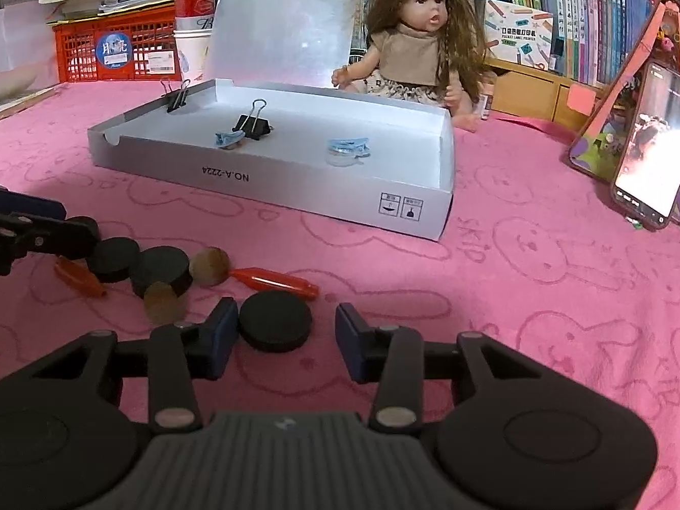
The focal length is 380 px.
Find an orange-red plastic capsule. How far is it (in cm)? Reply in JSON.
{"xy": [278, 280], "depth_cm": 18.5}
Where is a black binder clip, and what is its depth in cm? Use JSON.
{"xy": [252, 127], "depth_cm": 36.5}
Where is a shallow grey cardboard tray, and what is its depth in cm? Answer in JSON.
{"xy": [271, 189], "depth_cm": 25.4}
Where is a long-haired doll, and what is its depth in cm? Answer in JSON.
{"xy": [416, 52], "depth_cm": 46.0}
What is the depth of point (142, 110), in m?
0.361
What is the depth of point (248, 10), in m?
0.532
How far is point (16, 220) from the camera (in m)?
0.151
